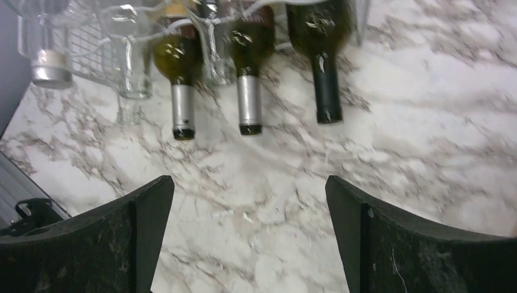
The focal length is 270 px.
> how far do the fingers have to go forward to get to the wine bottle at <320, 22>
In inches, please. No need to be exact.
8 inches ahead.
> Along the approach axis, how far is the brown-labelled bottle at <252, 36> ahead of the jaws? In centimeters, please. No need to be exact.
Around 21 centimeters to go.
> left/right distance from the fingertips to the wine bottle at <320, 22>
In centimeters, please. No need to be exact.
My estimate is 7 centimeters right.
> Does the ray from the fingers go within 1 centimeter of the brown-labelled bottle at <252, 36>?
nope
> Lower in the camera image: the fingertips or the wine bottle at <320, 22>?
The fingertips are lower in the camera image.
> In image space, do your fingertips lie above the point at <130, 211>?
Yep.
